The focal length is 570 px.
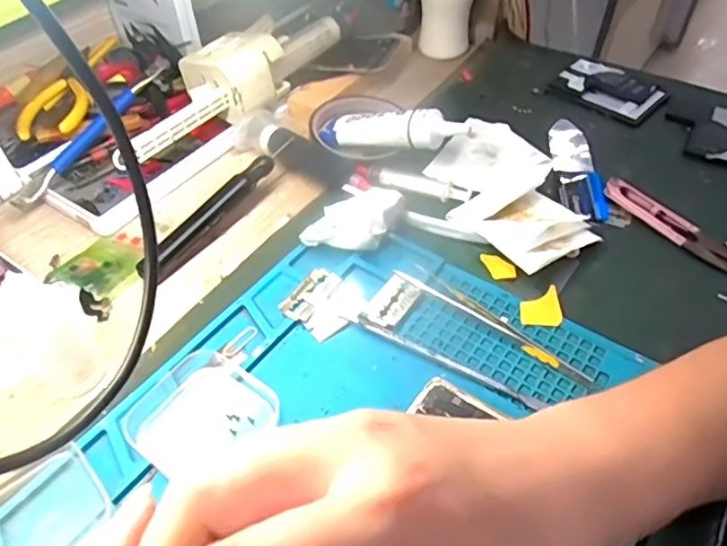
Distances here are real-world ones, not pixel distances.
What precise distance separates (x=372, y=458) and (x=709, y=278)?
0.313 metres

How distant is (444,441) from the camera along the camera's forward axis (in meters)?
0.168

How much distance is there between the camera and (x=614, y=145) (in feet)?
1.538

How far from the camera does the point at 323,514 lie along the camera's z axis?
13.9 centimetres

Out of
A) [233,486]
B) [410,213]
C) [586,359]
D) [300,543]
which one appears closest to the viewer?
[300,543]

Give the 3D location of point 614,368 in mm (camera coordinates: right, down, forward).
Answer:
(141, 54, 321)

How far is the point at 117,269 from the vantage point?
383 millimetres

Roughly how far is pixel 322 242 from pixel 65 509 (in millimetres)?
209

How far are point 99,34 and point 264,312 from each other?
0.390 meters

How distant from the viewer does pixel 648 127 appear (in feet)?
1.584

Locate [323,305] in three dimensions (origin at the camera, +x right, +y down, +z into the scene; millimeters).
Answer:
(-25, 20, 353)

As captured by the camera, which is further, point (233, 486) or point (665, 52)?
point (665, 52)

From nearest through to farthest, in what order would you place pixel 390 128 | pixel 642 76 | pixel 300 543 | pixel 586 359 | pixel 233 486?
pixel 300 543, pixel 233 486, pixel 586 359, pixel 390 128, pixel 642 76

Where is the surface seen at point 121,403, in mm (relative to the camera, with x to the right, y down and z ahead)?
(-132, 71, 311)

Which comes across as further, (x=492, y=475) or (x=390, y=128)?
(x=390, y=128)

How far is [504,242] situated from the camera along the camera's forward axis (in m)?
0.378

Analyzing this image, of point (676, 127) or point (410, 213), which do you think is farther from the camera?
point (676, 127)

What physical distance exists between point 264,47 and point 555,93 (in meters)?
0.259

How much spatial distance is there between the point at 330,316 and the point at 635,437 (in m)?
0.194

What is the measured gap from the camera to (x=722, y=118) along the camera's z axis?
480mm

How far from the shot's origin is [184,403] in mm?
309

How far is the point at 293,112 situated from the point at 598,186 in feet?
0.854

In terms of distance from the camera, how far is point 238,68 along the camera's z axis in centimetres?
43.9
